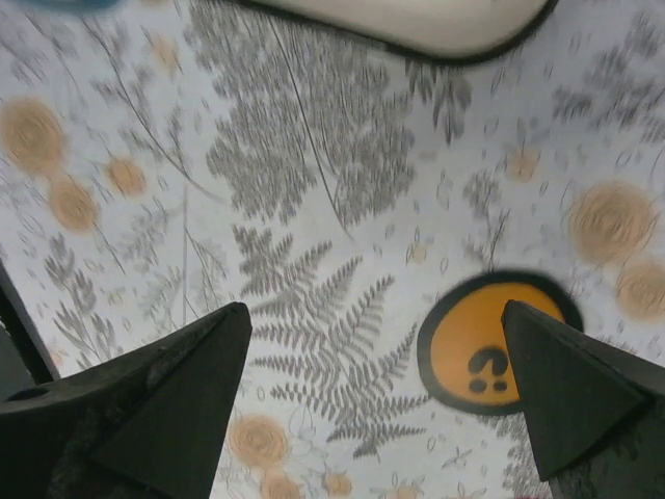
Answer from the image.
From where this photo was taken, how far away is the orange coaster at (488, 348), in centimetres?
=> 23.4
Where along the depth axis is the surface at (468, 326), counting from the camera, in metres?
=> 0.233
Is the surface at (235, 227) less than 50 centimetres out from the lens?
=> Yes
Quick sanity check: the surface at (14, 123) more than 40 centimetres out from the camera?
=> No
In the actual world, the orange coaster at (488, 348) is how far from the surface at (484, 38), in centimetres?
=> 15.2
